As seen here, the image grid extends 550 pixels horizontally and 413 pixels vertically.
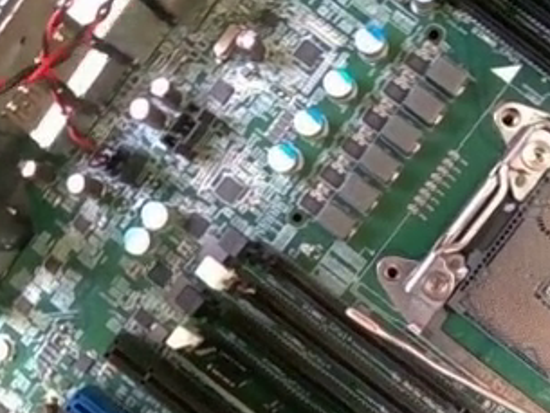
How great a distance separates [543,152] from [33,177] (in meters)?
0.148

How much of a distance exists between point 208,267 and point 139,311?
1.43 inches

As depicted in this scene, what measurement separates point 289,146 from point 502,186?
62 millimetres

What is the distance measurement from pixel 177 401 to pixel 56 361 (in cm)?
4.5

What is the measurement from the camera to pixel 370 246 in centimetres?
20.8

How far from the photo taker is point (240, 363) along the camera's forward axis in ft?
0.672

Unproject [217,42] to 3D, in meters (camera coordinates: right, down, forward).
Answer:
(-0.016, -0.048, 0.223)

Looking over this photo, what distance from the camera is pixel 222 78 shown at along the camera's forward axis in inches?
8.74

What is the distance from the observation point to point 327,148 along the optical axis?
0.213 meters

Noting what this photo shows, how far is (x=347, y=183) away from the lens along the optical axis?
0.204 metres

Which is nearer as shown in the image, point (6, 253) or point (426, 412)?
point (426, 412)

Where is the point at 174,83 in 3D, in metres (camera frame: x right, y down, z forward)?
(-0.029, -0.036, 0.224)

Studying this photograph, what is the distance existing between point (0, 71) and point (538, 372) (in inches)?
6.69

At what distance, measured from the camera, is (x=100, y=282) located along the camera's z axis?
226 mm

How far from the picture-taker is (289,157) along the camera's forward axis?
0.207 meters

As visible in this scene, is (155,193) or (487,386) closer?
(487,386)

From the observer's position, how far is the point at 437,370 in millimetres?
198

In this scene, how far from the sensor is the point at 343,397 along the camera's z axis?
0.202m

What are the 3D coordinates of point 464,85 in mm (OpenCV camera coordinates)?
(54, -35, 204)

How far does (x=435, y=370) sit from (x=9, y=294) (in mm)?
134

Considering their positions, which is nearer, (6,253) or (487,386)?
(487,386)
